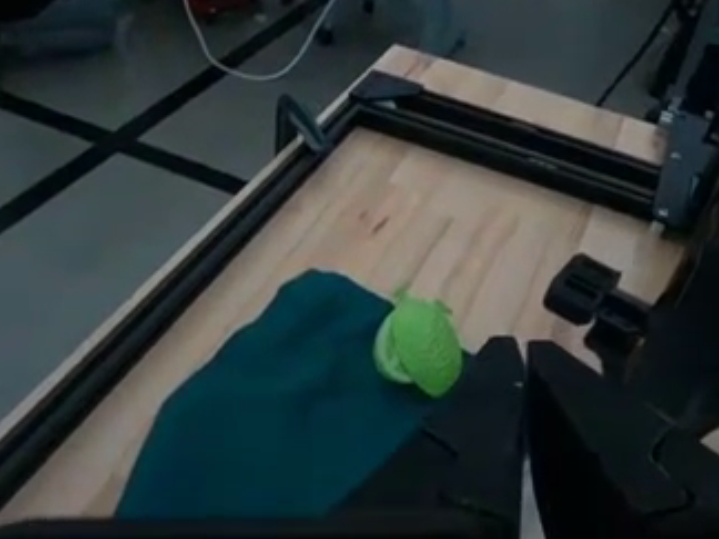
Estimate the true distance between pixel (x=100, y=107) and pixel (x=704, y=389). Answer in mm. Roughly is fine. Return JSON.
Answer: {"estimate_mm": 2218}
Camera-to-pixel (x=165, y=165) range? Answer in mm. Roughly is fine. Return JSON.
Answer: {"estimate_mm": 2070}
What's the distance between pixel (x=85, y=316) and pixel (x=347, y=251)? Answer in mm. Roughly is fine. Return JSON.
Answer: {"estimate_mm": 1215}
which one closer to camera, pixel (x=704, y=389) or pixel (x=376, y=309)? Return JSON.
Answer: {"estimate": "pixel (x=704, y=389)"}
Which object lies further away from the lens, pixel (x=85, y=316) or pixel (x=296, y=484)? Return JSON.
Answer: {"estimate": "pixel (x=85, y=316)"}
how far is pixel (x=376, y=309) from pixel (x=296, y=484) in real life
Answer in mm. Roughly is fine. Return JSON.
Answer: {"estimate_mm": 151}
